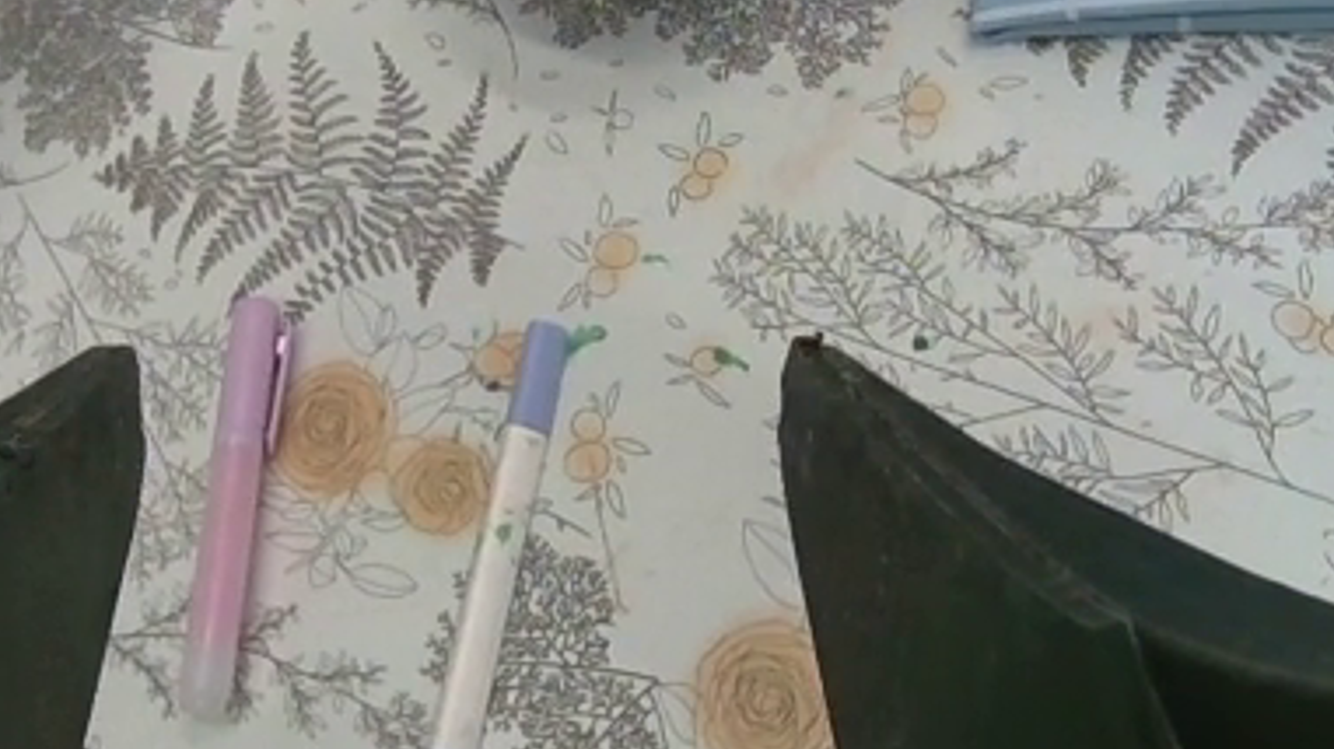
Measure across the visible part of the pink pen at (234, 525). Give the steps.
Physical size ≈ 11.7 cm
Opposite edges: (206, 719), (267, 300)
Size in the image = √((267 − 206)² + (719 − 300)²) = 423 px
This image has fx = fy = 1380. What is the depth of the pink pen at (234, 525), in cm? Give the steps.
Depth = focal length × physical size / size in the image = 1380 × 11.7 / 423 = 38.2 cm
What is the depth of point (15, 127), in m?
0.502
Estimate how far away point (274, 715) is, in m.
0.376
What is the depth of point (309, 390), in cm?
41.2
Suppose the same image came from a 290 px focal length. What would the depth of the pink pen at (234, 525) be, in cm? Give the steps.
Depth = focal length × physical size / size in the image = 290 × 11.7 / 423 = 8.0 cm
